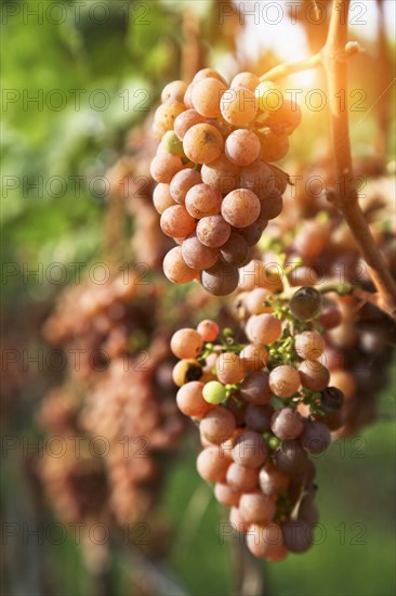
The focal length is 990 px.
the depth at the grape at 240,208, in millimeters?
Around 365 millimeters.
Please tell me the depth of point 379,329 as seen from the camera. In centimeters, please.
Around 47.5 centimeters.
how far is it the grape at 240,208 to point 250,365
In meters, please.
Around 0.072 meters.
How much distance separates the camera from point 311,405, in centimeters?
Around 40.6 centimeters.
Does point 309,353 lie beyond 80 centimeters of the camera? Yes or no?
No.
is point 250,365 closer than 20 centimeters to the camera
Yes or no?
No.
